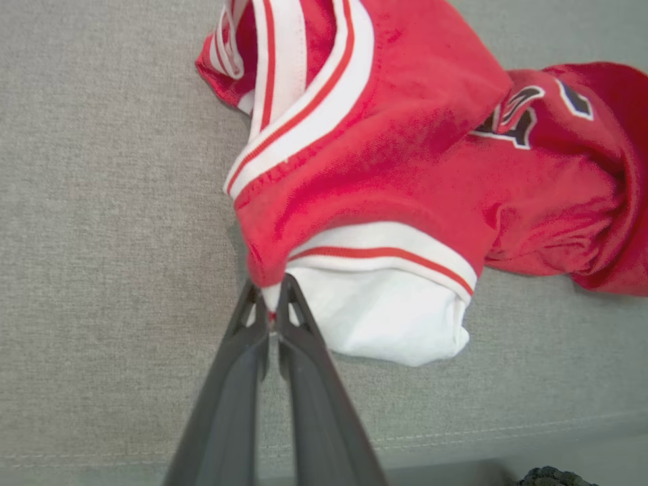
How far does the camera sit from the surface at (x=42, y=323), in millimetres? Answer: 140 mm
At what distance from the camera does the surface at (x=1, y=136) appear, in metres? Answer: 0.15 m
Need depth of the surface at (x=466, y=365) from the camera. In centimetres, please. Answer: 20 cm
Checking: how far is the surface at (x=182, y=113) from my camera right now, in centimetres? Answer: 19 cm
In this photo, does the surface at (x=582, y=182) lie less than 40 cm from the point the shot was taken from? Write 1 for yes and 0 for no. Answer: 1
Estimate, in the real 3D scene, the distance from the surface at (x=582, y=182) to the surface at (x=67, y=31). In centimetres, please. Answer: 32 cm
